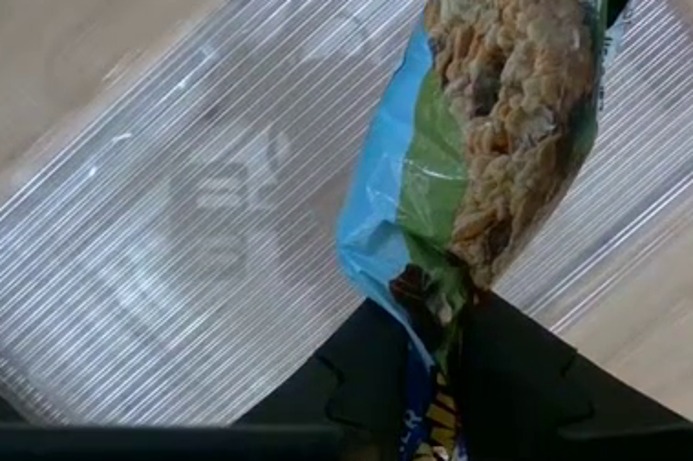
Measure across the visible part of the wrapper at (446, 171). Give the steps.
Actual size ≈ 2.9 cm
Endpoints: (367, 137), (548, 216)
Size in the image = √((548 - 367)² + (216 - 137)²) = 197 px
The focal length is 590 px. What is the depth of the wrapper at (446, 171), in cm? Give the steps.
Distance = focal length × actual size / size in the image = 590 × 2.9 / 197 = 8.7 cm
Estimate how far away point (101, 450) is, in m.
0.035
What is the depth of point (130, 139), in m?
0.144
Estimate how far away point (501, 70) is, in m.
0.085
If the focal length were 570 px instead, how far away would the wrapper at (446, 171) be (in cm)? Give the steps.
Distance = focal length × actual size / size in the image = 570 × 2.9 / 197 = 8.4 cm
